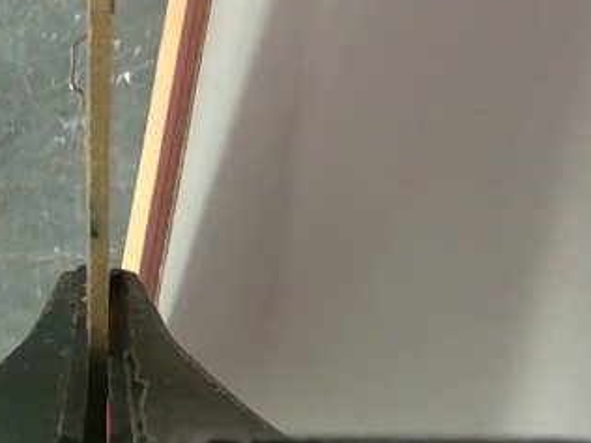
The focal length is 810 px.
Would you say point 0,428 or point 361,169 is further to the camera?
point 361,169

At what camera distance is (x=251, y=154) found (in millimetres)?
435

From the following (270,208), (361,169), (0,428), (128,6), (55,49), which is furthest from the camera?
(55,49)

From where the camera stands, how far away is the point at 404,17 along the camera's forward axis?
0.387m

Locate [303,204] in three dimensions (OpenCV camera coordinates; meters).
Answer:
(0.002, -0.009, 0.416)

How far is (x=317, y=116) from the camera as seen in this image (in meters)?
0.413

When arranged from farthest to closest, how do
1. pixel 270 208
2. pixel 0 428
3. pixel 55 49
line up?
pixel 55 49, pixel 270 208, pixel 0 428

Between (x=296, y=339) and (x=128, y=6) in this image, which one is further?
(x=128, y=6)

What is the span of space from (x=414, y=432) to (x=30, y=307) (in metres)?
0.288

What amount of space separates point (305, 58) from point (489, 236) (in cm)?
12.7

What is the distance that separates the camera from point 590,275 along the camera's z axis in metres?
0.342

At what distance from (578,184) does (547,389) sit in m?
0.082

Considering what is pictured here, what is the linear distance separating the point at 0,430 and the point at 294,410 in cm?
35.1

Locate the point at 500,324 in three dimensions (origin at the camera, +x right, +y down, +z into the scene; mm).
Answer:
(81, 42, 361)

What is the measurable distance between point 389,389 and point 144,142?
18.9cm

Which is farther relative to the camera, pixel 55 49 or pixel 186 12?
pixel 55 49

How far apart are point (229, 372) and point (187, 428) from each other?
36.8 cm

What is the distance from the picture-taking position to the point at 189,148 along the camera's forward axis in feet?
1.511

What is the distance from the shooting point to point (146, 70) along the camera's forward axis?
48.5cm

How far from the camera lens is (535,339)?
352mm

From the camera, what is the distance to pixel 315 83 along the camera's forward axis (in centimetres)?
41.4

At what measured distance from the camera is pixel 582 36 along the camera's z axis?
0.345 metres

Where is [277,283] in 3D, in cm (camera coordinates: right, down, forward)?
(-1.1, 3.1, 42.4)
